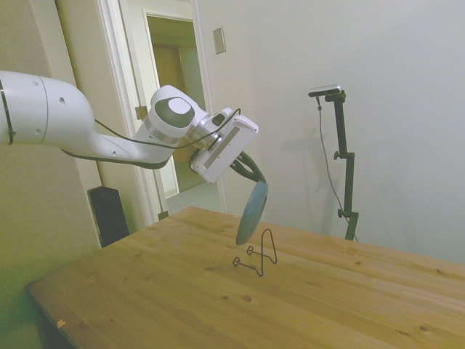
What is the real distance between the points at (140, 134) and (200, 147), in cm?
14.8
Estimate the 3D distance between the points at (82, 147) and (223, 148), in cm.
32.5
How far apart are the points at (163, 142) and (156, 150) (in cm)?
2.9
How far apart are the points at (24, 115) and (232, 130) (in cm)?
42.5
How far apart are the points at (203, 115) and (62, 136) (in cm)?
32.6
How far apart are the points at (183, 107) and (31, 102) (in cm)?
29.7
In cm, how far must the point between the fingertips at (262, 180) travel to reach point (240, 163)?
7.5
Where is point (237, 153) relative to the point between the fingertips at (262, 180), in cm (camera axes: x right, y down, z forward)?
-6.8, -6.9, -2.9
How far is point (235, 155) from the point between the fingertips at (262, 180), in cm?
10.2
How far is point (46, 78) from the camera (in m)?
0.451
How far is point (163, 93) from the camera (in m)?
0.683
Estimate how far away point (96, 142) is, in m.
0.551
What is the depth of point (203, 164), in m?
0.757
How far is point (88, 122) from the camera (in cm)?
48.6
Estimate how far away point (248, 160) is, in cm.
73.4
